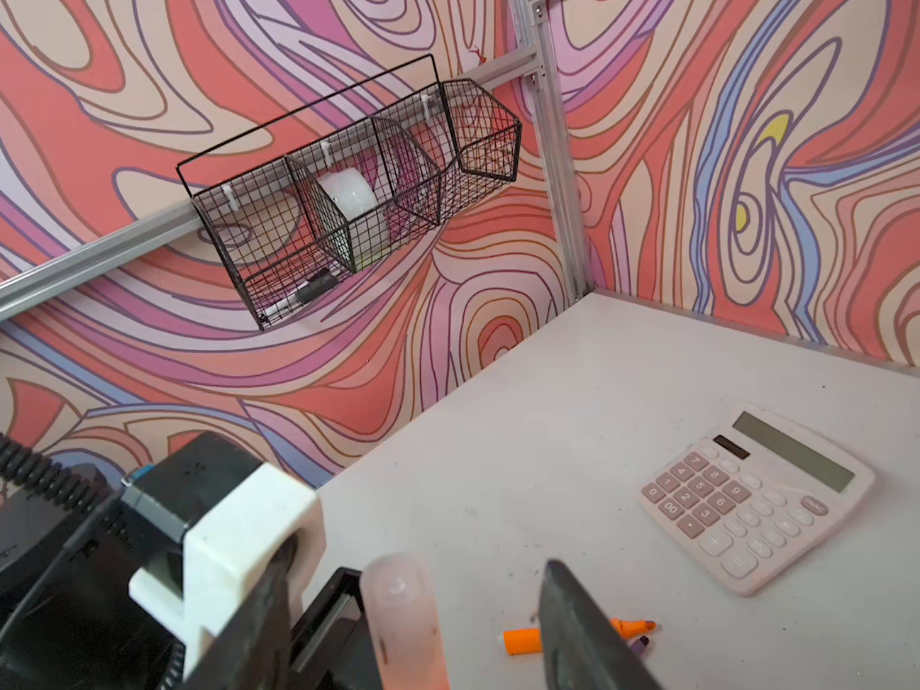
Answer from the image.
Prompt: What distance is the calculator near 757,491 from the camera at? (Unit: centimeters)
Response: 41.4 centimeters

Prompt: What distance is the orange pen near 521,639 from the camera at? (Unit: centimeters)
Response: 39.1 centimeters

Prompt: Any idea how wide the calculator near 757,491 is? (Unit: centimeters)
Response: 14.9 centimeters

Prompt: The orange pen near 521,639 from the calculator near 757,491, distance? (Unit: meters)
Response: 0.238 meters

